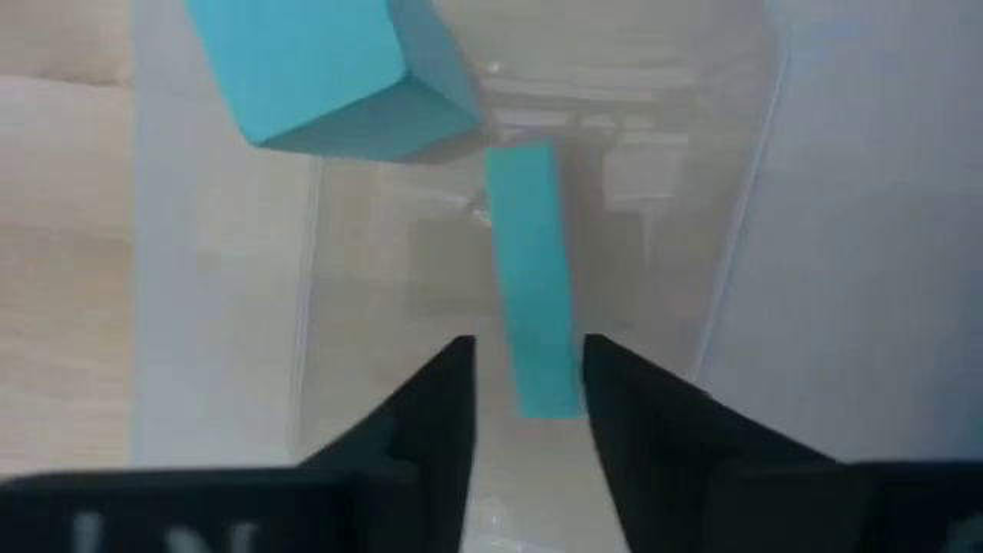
If I'm facing the camera, should I look to my right or left of the slim teal block @ (529,277) to find the chunkier teal block @ (327,76)?

right

From the camera's view, the space between the slim teal block @ (529,277) and the chunkier teal block @ (327,76) lies on which side of the chunkier teal block @ (327,76), right or left?

right

Cropping slivers off the image's upper edge, which object is lost sooner, the slim teal block @ (529,277) or the chunkier teal block @ (327,76)?

the chunkier teal block

